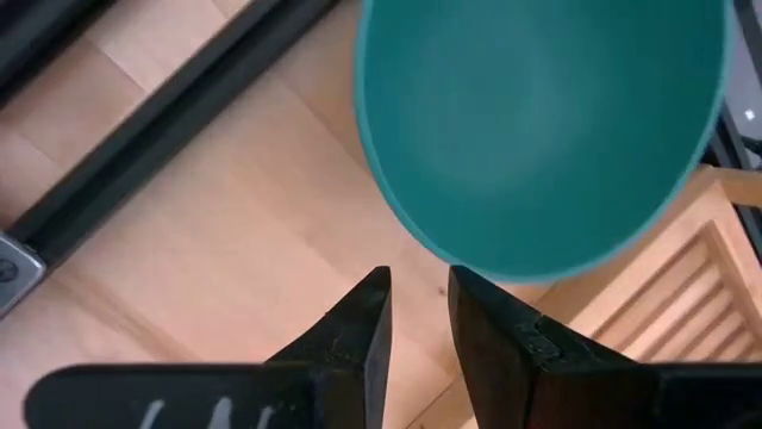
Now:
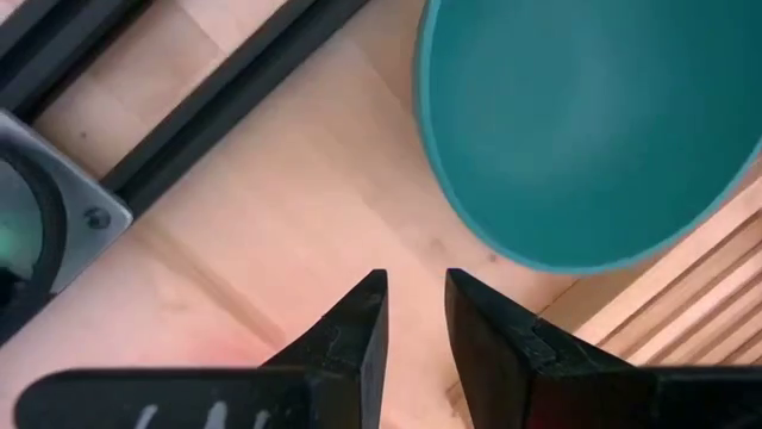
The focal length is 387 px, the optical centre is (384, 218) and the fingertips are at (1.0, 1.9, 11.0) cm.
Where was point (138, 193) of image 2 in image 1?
[53, 241]
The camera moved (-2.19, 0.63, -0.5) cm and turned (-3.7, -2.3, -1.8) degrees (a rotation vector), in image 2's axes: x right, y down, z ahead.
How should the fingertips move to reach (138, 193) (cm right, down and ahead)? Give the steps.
Same point in image 1: (53, 241)
Lens distortion: small
With the camera's turn undone = (53, 241) rotated by (3.7, 2.3, 1.8) degrees = (79, 206)
Shift in x = 79 - 138 = -59 px
Pixels from centre = 79 - 384 = -305 px
Depth = (focal length * move right - pixels from centre * move ahead) / shift = (387 * (-2.19) - (-305) * (-0.5)) / (-59) = (-847.53 - 152.5) / (-59) = -1000.03 / (-59) = 16.9 cm
Right of the camera = (x - centre x) * depth / focal length = (138 - 384) * 16.9 / 387 = -10.7 cm
Down from the camera = (y - centre y) * depth / focal length = (193 - 218) * 16.9 / 387 = -1.1 cm
From the fingertips = (right, down, depth) - fingertips = (-10.7, -1.1, 16.9) - (1.0, 1.9, 11.0) = (-11.7, -3.0, 5.9) cm
Between the fingers? no
